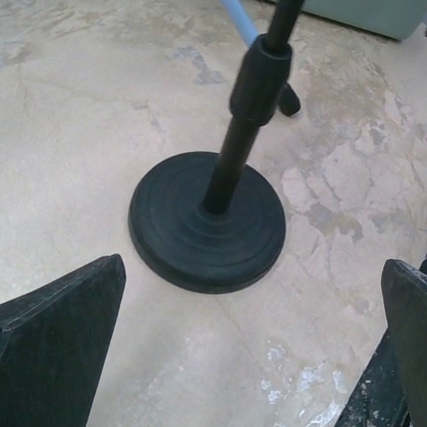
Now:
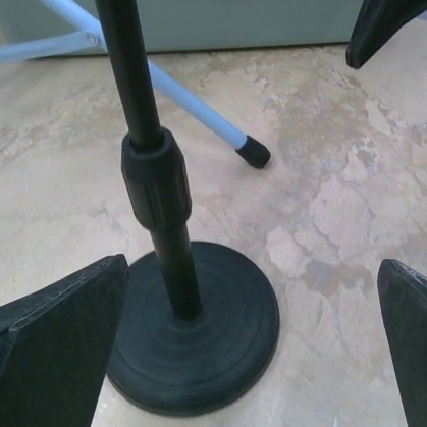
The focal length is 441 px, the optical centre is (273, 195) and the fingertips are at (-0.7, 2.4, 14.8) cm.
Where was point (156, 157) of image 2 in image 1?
[280, 60]
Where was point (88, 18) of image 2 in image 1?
out of view
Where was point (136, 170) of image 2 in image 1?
[260, 67]
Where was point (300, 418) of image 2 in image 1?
[285, 317]
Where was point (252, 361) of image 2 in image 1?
[260, 262]
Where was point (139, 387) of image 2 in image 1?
[164, 255]
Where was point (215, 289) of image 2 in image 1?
[240, 199]
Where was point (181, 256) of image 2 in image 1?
[240, 154]
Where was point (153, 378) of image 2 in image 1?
[177, 251]
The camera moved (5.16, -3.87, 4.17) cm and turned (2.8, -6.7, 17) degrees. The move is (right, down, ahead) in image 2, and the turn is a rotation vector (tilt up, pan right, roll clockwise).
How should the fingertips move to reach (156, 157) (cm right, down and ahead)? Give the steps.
In image 1: (280, 60)
Lens distortion: small
With the camera's turn undone = (280, 60) rotated by (-2.8, 6.7, -17) degrees = (294, 79)
Shift in x = 294 - 156 = 138 px
Pixels from centre = 294 - 273 = 21 px
Depth = (focal length · move right - pixels from centre · move ahead) / shift = (441 · 5.16 - 21 · 4.17) / 138 = (2275.56 - 87.57) / 138 = 2187.99 / 138 = 15.9 cm
Right of the camera = (x - centre x) · depth / focal length = (156 - 273) · 15.9 / 441 = -4.2 cm
Down from the camera = (y - centre y) · depth / focal length = (157 - 195) · 15.9 / 441 = -1.4 cm
Offset = (right, down, depth) - fingertips = (-4.2, -1.4, 15.9) - (-0.7, 2.4, 14.8) = (-3.5, -3.8, 1.1) cm
Between the fingers? no
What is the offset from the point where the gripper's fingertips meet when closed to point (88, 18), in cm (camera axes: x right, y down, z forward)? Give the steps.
In image 1: out of view, so can't triangulate
Estimated depth ≈ 29.0 cm
Right of the camera = (x - centre x) · depth / focal length = (88 - 273) · 29.0 / 441 = -12.2 cm
Down from the camera = (y - centre y) · depth / focal length = (18 - 195) · 29.0 / 441 = -11.6 cm
Offset = (right, down, depth) - fingertips = (-12.2, -11.6, 29.0) - (-0.7, 2.4, 14.8) = (-11.5, -14.0, 14.2) cm
Between the fingers? no
